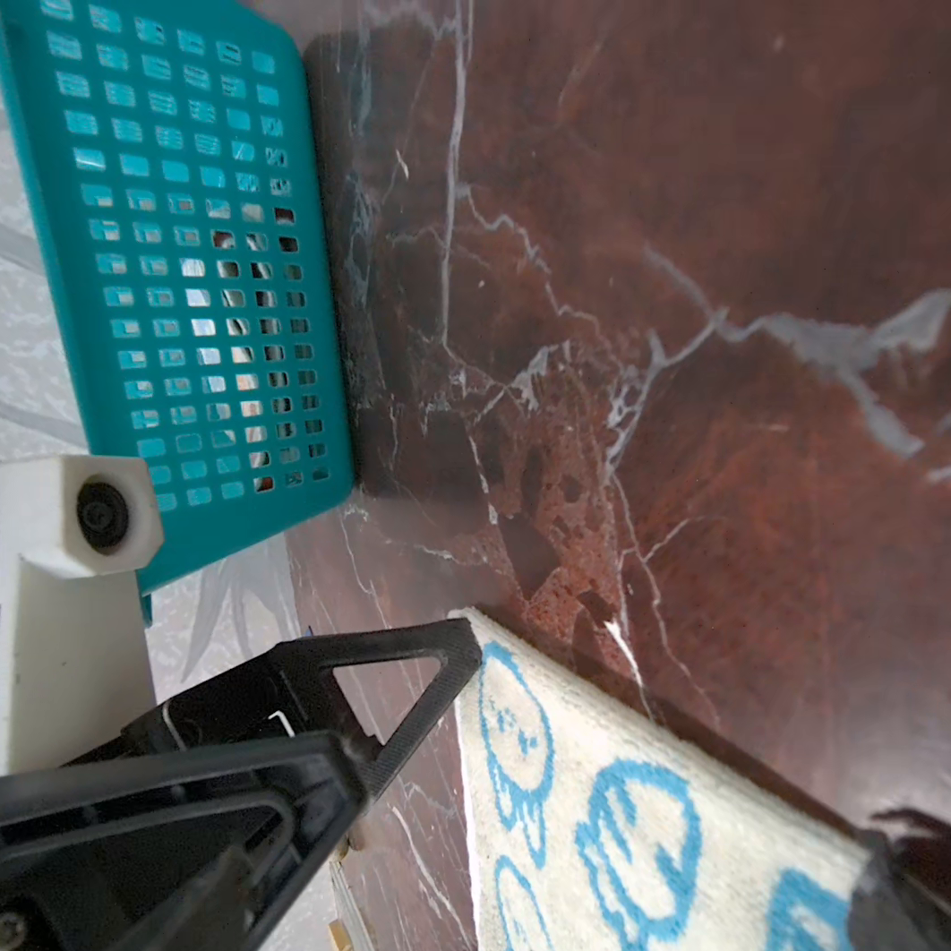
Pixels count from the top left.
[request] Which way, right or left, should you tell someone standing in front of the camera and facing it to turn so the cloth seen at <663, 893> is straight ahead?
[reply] Left.
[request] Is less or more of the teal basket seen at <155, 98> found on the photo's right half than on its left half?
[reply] Less.
